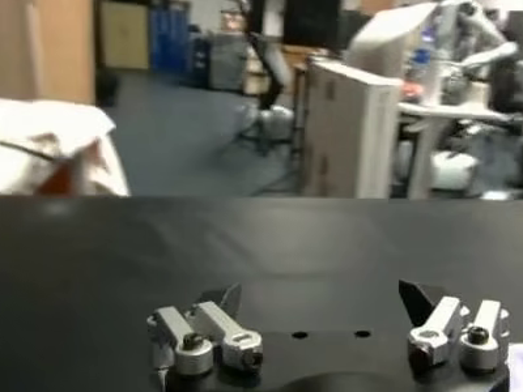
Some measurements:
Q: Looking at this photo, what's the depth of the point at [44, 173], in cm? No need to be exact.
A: 79
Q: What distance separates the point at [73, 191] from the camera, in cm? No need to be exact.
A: 114
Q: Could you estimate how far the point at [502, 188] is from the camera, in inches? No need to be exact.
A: 119
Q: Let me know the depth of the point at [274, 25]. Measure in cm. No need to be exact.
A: 291
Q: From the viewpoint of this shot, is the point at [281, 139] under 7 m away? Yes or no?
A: Yes.
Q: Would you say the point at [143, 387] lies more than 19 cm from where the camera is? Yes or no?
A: Yes.
